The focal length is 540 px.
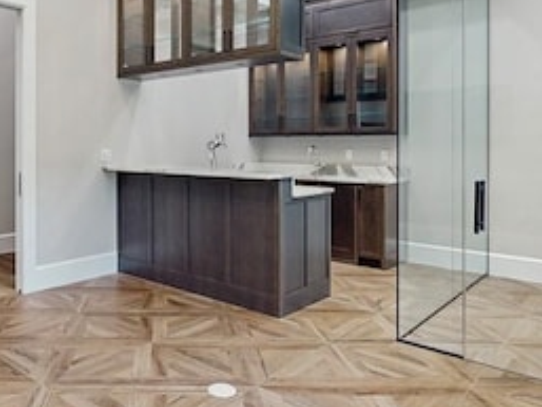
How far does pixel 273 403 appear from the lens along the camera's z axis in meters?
2.66

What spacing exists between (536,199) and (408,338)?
221cm

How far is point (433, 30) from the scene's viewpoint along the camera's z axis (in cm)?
423

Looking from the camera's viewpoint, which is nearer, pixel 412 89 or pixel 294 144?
pixel 412 89

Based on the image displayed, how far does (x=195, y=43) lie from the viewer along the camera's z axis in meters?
4.19

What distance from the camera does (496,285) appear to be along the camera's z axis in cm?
498

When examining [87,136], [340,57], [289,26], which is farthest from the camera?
[340,57]

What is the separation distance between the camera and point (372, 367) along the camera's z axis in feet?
10.4

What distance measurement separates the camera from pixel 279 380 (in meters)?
2.92

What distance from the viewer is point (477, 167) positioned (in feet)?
16.7

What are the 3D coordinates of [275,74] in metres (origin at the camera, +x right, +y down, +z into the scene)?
(0.01, -1.52, 6.37)

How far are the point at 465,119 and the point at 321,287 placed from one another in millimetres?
1829

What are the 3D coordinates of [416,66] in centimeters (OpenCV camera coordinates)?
(98, -99, 404)

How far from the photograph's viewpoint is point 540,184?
16.8 ft

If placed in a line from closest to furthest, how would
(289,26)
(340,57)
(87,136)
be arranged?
1. (289,26)
2. (87,136)
3. (340,57)

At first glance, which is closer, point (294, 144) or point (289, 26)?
point (289, 26)

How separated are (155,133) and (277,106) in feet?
5.51

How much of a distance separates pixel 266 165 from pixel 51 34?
3290 millimetres

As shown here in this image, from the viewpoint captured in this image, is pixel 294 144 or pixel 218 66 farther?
pixel 294 144

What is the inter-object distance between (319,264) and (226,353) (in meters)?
1.36

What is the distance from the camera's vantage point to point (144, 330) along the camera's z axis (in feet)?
11.5

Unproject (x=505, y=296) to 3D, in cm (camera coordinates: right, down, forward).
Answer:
(171, 67, 471)

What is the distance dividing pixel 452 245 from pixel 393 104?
165 cm
